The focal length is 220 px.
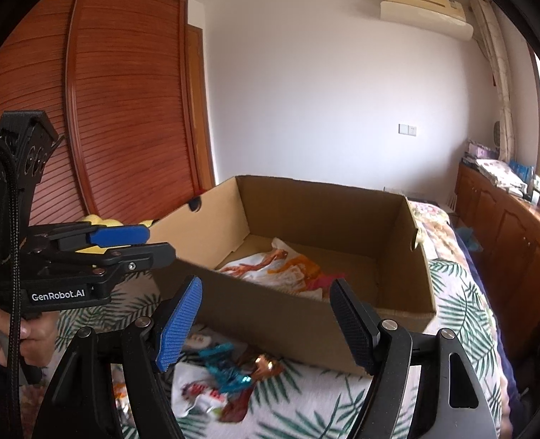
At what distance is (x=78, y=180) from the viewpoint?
1.903ft

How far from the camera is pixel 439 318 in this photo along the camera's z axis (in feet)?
0.713

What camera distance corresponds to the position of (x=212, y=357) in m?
0.200

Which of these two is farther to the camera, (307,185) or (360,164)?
(360,164)

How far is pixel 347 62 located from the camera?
1.417m

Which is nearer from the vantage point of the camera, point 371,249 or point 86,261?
point 86,261

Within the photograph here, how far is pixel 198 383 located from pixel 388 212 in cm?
34.7

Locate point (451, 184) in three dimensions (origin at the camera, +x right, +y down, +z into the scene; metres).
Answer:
(1.724, -0.336, 1.529)

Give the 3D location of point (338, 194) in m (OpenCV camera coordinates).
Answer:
(0.109, -0.040, 0.336)

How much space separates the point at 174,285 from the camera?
22.4 centimetres

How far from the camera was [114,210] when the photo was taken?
0.761 meters

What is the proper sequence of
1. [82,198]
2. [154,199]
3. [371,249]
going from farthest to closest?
[154,199], [82,198], [371,249]

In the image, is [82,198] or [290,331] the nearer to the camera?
[290,331]

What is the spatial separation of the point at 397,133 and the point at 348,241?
1731 millimetres

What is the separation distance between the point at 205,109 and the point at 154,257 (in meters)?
2.224

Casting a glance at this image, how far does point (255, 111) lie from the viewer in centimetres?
190.5

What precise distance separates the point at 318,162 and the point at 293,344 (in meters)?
1.929

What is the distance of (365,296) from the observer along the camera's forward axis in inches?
11.16

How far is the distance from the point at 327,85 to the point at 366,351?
199.2 centimetres

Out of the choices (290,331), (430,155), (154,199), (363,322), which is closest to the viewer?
(363,322)

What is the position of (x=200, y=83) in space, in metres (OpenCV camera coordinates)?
(-0.683, -1.353, 1.790)

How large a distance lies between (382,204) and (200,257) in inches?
11.63

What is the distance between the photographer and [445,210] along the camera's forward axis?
1519mm
